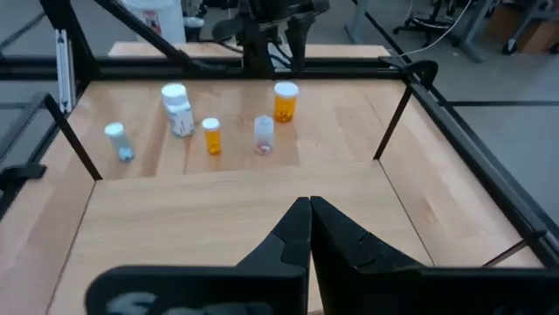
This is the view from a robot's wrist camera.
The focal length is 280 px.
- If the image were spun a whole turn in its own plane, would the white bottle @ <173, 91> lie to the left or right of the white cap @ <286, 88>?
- left
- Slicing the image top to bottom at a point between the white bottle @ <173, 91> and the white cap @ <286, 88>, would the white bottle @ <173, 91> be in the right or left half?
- left
